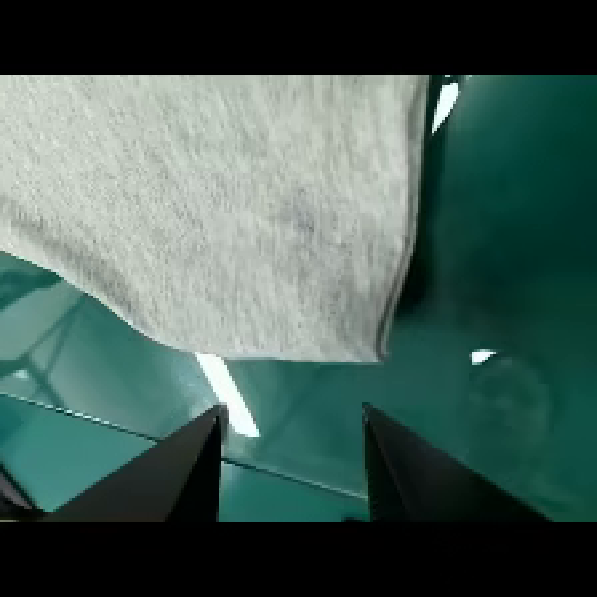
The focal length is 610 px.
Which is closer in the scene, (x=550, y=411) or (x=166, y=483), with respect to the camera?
(x=166, y=483)

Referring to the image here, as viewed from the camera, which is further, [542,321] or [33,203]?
[33,203]

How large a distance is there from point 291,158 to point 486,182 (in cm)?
5.0

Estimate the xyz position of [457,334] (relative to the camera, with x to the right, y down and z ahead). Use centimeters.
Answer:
(5.7, 0.1, 17.6)

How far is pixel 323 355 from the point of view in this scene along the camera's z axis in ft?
0.67

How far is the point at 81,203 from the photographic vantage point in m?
0.22

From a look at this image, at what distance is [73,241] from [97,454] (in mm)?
184

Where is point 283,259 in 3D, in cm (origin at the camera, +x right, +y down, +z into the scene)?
(0.8, -2.2, 18.9)

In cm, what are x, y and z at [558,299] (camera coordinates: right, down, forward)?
(7.5, -0.8, 15.3)

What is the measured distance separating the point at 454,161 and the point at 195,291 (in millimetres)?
106

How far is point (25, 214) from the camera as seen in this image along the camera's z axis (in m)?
0.23

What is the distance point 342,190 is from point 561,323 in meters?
0.07

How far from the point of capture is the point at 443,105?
0.14 m

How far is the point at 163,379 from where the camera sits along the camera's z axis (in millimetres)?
278

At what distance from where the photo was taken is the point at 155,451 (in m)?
0.13

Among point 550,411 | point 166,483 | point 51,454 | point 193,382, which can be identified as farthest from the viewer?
point 51,454

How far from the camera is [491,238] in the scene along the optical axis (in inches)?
5.95

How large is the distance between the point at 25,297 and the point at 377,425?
0.20m

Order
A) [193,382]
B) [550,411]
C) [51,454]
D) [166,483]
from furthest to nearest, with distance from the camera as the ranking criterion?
[51,454] > [193,382] > [550,411] > [166,483]

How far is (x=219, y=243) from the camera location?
198 mm

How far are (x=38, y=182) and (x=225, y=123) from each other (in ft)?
0.29

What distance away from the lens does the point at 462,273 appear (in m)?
0.16

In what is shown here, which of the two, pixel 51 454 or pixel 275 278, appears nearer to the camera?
pixel 275 278
